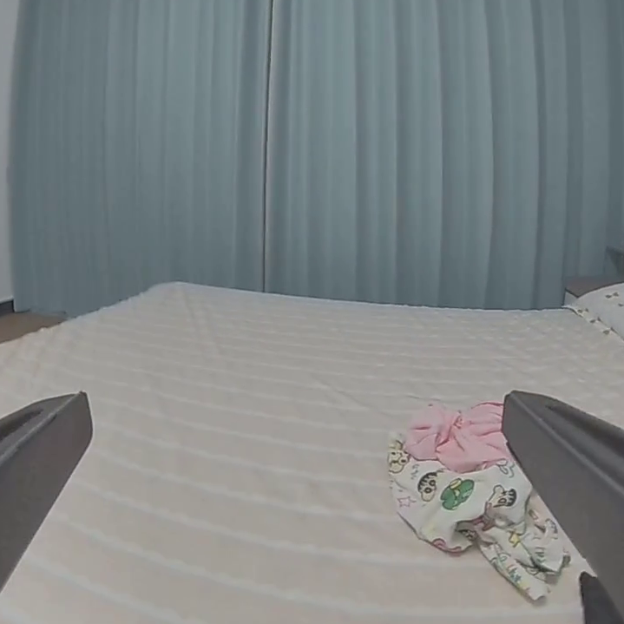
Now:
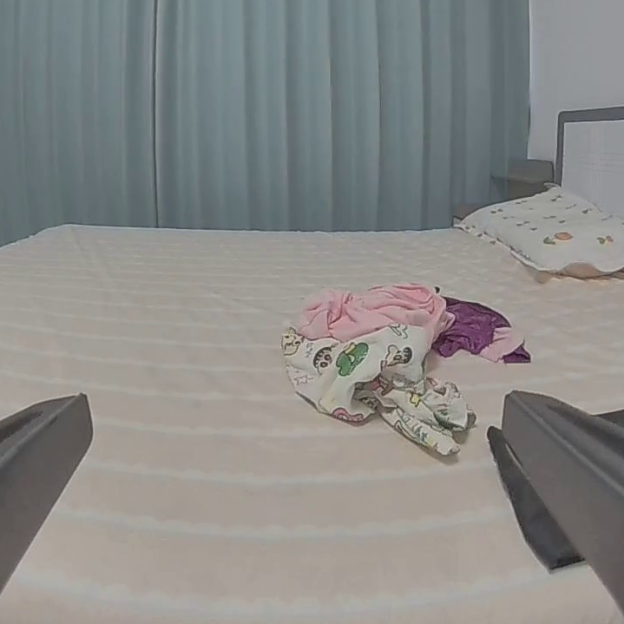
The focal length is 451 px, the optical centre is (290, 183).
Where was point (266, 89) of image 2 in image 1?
[377, 154]
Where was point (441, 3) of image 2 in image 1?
[557, 64]
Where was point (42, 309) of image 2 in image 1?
[154, 387]
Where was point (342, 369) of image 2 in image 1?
[446, 502]
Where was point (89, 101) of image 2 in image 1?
[202, 159]
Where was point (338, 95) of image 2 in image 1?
[450, 162]
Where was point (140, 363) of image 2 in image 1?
[248, 462]
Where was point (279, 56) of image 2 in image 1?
[391, 121]
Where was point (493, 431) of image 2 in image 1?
[585, 577]
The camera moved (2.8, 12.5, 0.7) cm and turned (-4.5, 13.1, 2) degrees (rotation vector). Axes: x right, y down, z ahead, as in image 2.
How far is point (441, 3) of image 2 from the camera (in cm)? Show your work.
Match in image 1: (557, 64)
Lens distortion: too large to triangulate
Depth ~ 187.9 cm
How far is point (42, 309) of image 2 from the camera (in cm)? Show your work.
Match in image 1: (154, 387)
Lens distortion: too large to triangulate
Depth ~ 82.1 cm
